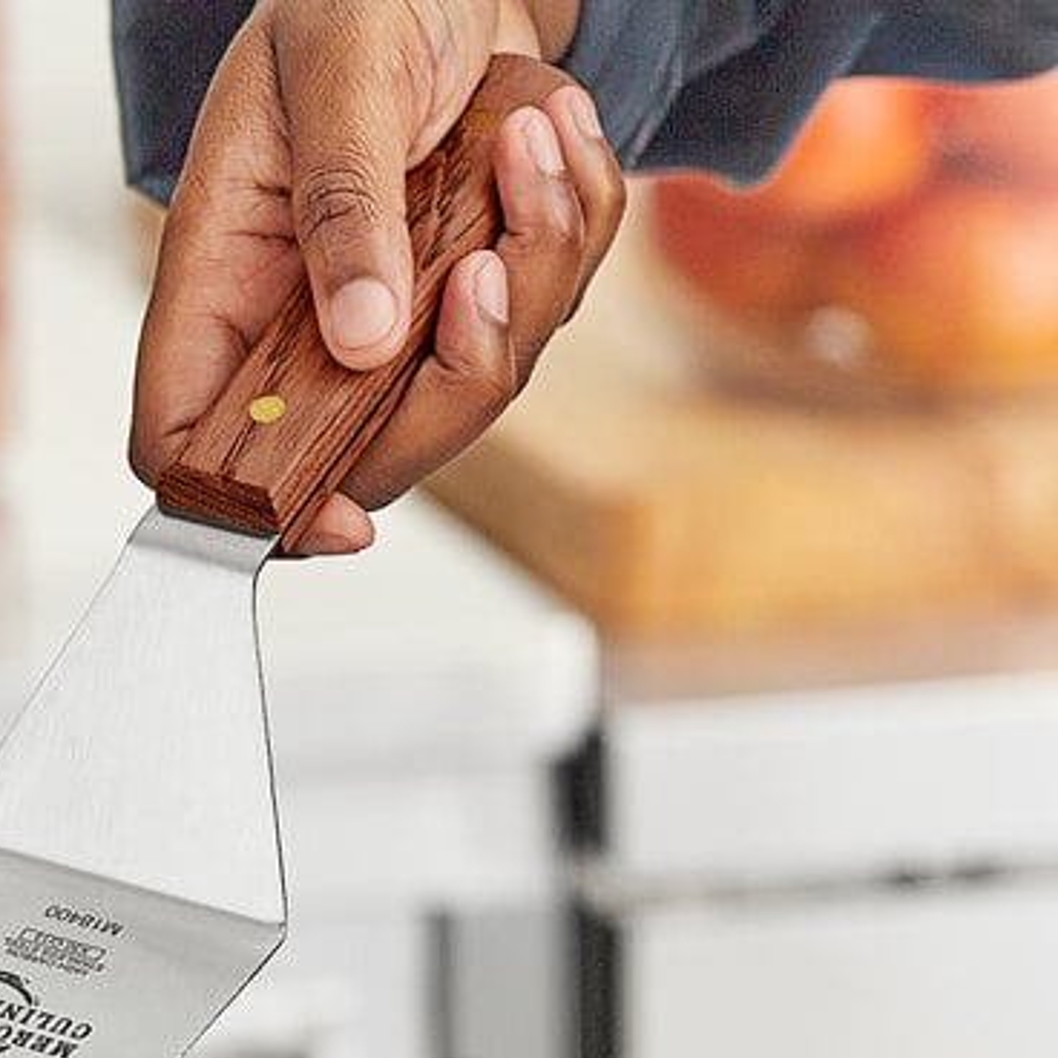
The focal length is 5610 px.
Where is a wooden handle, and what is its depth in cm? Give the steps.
Position in the image: (297, 372)
Edge pixels: (222, 521), (550, 67)
Size in pixels = sqrt((550 - 222)**2 + (521 - 67)**2) = 560 px
True size ~ 11.7 cm
Depth = focal length * true size / size in pixels = 5610 * 11.7 / 560 = 117.2 cm
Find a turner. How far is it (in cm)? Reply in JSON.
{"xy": [47, 886], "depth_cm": 110.2}
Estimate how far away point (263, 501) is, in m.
1.139
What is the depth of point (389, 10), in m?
1.244
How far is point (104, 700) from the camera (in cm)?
111.8
